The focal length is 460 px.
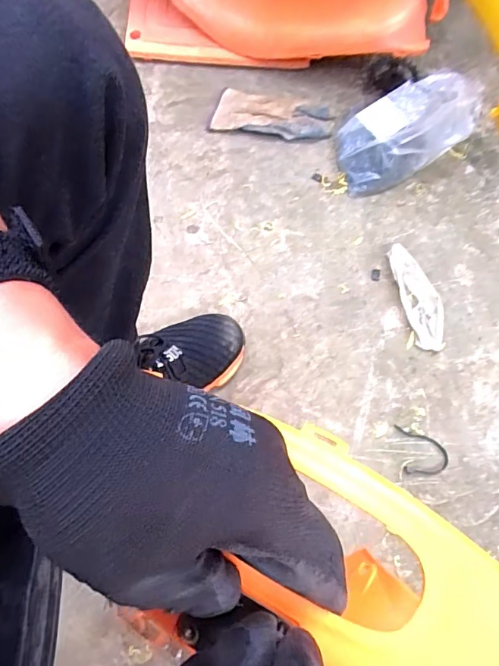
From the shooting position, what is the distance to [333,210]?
724mm

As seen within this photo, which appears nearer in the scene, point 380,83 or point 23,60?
point 23,60

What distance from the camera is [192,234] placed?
70.8 centimetres

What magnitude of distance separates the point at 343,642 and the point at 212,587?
2.38 inches

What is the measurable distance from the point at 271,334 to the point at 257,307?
47mm

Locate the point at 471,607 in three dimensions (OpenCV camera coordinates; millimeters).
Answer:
(87, 108, 180)

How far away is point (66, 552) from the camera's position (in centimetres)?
13.7

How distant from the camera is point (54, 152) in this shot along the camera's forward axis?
0.224m

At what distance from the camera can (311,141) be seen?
30.37 inches

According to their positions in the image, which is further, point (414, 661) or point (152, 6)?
point (152, 6)

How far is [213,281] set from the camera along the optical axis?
67.8cm

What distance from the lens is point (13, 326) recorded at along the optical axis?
0.457ft

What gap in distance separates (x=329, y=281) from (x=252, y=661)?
55.8 cm

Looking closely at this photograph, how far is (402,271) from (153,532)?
2.012 feet

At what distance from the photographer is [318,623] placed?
187 mm

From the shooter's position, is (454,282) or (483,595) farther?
(454,282)

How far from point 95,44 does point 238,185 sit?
20.88 inches

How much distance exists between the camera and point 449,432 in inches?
23.66

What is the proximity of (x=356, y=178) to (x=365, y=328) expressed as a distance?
0.792 feet

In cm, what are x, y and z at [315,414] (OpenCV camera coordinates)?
(8.8, 10.8, 60.8)

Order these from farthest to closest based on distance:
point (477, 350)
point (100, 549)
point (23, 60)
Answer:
point (477, 350) > point (23, 60) > point (100, 549)

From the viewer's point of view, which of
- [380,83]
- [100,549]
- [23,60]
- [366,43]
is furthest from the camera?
[380,83]

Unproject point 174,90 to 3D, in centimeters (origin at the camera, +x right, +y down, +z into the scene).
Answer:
(-13.3, -42.6, 80.7)
